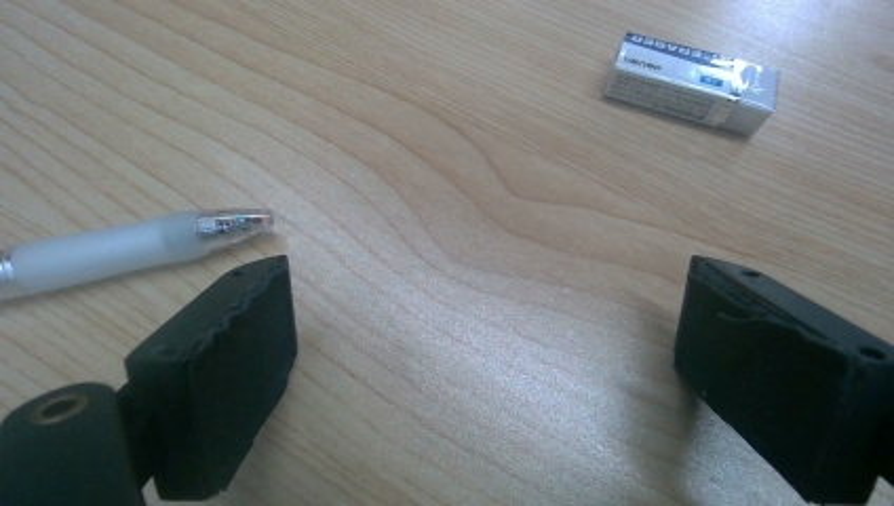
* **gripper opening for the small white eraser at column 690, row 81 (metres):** 0.020
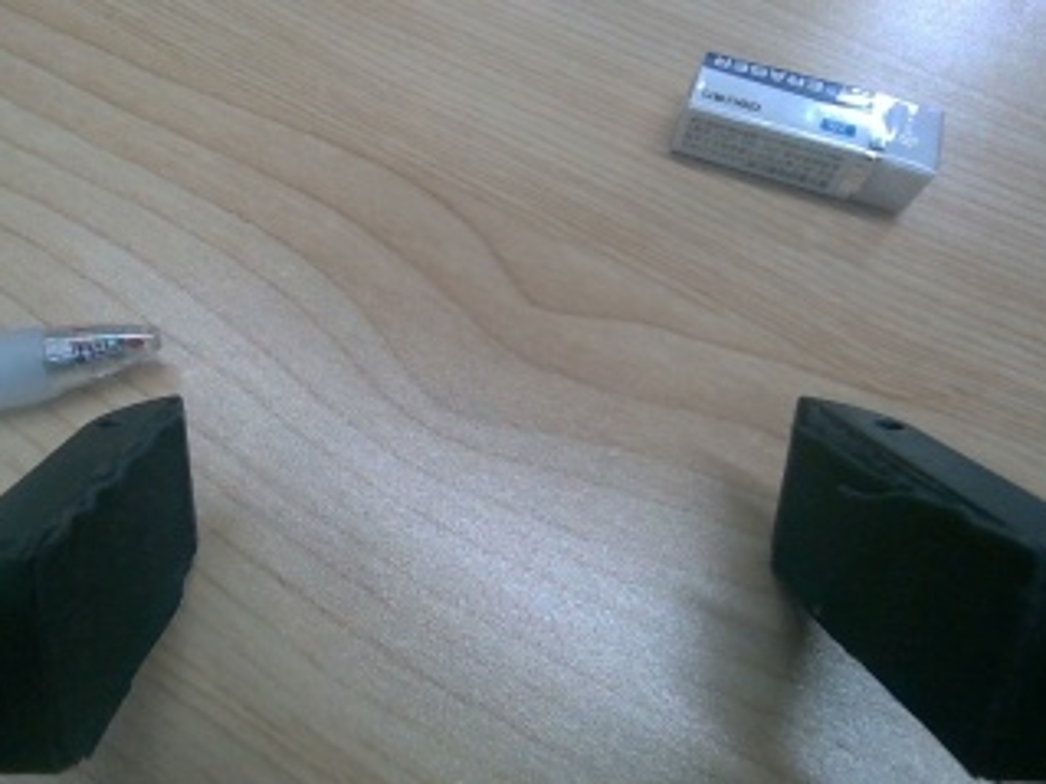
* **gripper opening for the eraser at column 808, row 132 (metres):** 0.019
